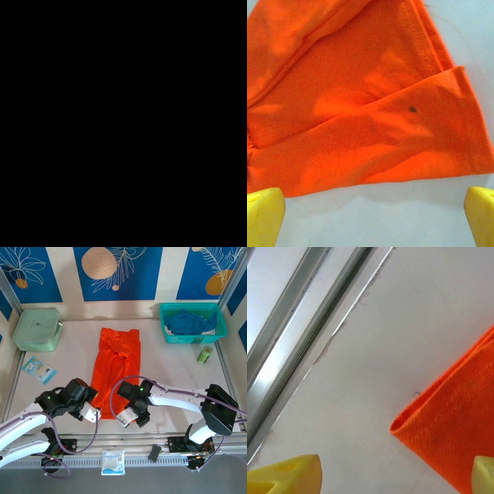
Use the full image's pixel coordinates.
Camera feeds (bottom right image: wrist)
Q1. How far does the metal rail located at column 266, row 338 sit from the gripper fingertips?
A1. 90 mm.

